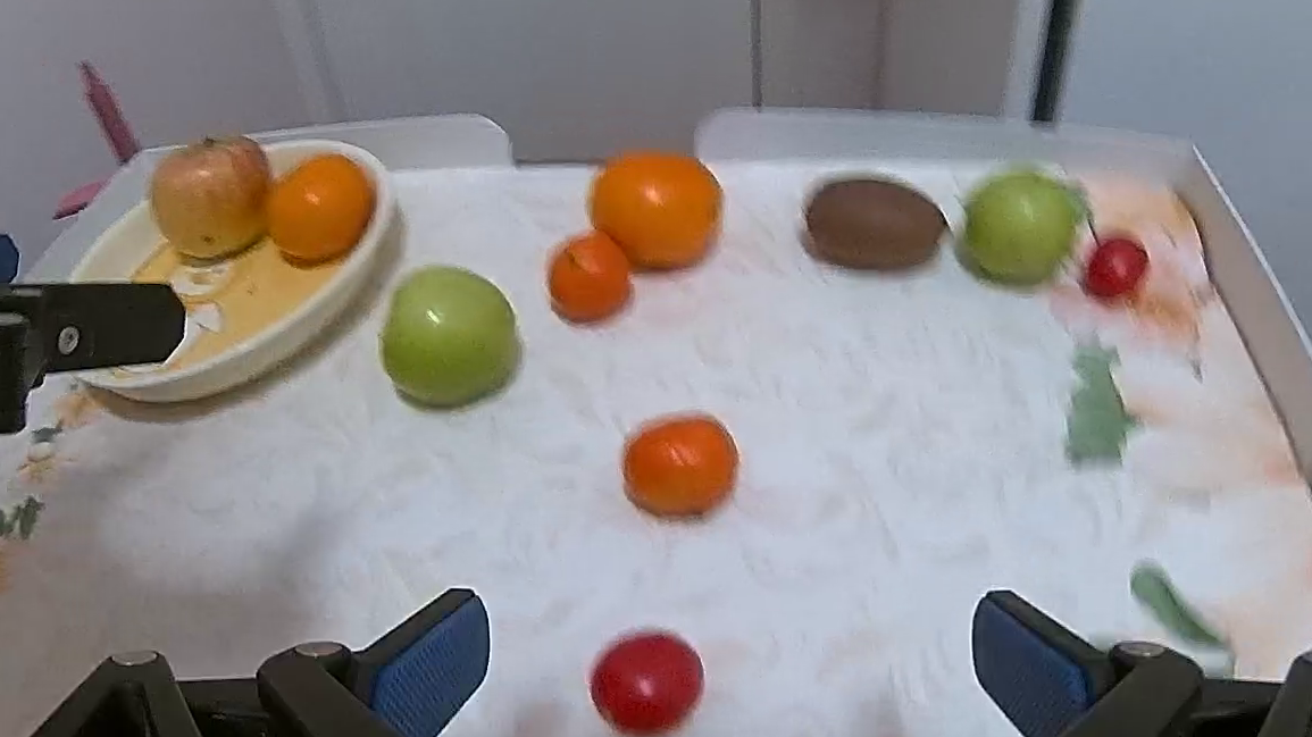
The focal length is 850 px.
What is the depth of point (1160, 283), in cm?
37.6
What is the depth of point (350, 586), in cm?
27.8
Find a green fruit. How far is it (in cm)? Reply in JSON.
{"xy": [452, 329], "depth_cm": 31.2}
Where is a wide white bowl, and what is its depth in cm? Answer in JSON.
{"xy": [124, 248], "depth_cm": 39.5}
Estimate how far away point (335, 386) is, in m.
0.346
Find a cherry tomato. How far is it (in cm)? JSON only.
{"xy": [648, 678], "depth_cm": 23.2}
